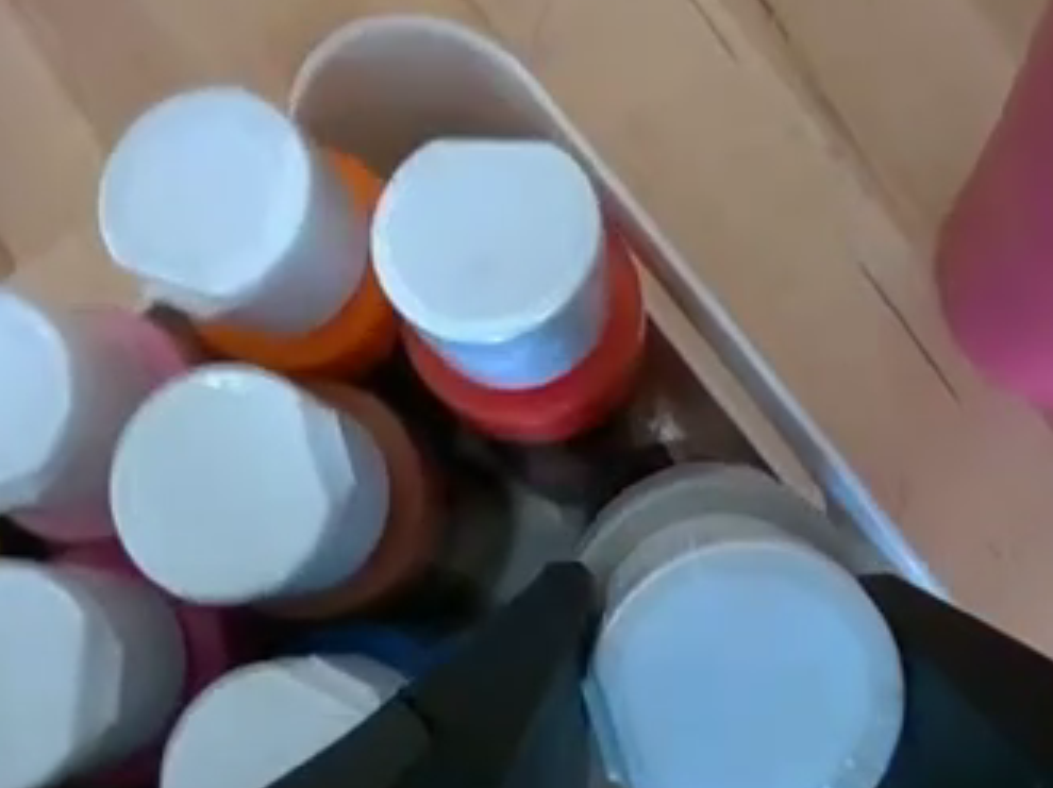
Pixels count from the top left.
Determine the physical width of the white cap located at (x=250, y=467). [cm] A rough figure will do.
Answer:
3 cm
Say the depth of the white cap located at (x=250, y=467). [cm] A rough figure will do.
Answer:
12 cm
